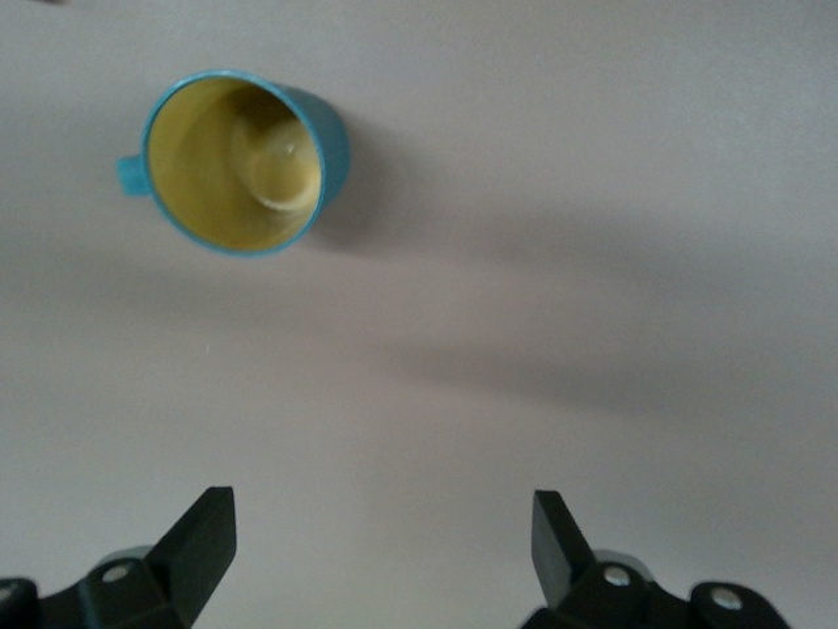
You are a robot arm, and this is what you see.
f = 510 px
Looking down the gripper's axis, how far ahead of the tips is the handle? Give it in cm. Leave out the unit. 9.8
Could you tell me the side and height adjustment to line the gripper up with the handle? Give it in cm. Leave out the unit. Use signs: + is right and down. (-13.0, -11.9)
Forward gap along the gripper's axis between gripper tips and the cup? Give it in cm. Leave out the unit. 17.5
Is the cup to the gripper's left or to its right? left
